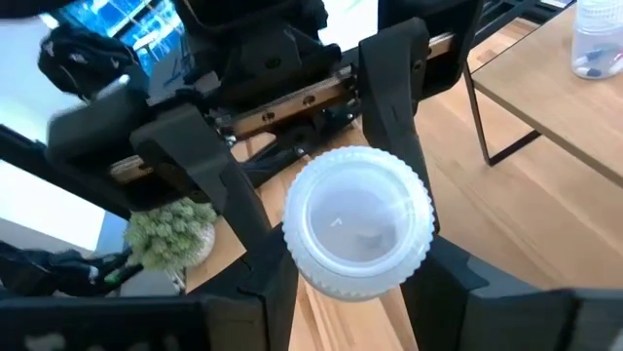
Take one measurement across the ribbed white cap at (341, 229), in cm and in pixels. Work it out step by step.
True span ≈ 3.6 cm
Opposite edges: (292, 255), (424, 186)
Span in pixels = sqrt((424 - 292)^2 + (255 - 186)^2) = 149 px
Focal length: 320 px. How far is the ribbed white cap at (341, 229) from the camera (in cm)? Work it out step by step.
Depth = focal length * true span / span in pixels = 320 * 3.6 / 149 = 7.7 cm
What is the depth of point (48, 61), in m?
2.03
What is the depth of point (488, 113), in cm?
43.6
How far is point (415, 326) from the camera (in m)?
0.08
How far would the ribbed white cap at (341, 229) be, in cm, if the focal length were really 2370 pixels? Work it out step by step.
Depth = focal length * true span / span in pixels = 2370 * 3.6 / 149 = 57.3 cm
